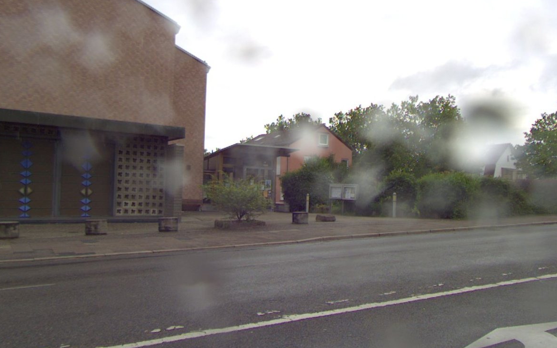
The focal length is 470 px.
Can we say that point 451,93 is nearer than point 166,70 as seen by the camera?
No

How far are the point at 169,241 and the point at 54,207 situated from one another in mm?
8821

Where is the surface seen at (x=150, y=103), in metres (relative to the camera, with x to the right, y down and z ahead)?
(-6.66, -3.53, 24.26)

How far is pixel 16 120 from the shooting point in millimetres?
17611

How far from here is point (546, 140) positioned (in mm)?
50675

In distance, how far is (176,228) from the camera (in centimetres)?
1427

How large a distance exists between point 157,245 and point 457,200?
15.4 meters

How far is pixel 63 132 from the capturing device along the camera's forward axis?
18555 millimetres

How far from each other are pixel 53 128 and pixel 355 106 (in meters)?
64.0

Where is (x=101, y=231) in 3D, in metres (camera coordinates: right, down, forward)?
(-5.01, 1.57, 13.15)

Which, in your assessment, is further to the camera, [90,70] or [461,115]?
[461,115]

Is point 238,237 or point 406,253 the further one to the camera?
point 238,237

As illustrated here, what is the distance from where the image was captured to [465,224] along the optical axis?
17.6m

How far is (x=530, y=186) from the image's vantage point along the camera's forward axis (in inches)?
1001

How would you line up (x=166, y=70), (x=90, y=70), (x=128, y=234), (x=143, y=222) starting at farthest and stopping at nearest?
(x=166, y=70) → (x=90, y=70) → (x=143, y=222) → (x=128, y=234)

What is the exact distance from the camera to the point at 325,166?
3006cm

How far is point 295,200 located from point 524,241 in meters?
19.4

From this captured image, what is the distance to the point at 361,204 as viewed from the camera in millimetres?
24946

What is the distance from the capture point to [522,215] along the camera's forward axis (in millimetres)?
21729

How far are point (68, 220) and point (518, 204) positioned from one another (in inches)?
844

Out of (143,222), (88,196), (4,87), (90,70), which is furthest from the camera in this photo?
(90,70)

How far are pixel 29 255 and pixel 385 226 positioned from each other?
1091 cm

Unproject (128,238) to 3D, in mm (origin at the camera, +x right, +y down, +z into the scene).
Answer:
(-3952, 1638, 12239)
